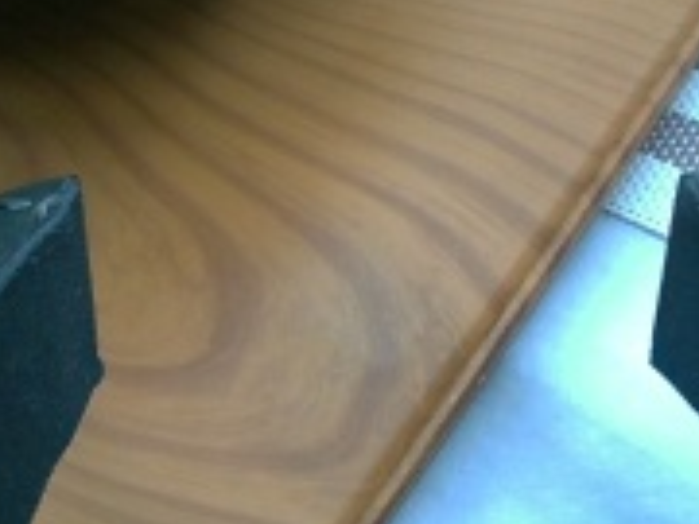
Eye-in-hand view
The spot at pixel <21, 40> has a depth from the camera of 21.3 cm.
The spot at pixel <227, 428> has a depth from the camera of 14.6 cm.
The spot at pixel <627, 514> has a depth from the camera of 12.7 cm.
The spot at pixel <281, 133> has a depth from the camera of 17.7 cm.
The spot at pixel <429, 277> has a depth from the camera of 15.2 cm.
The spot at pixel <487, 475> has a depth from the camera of 13.5 cm.
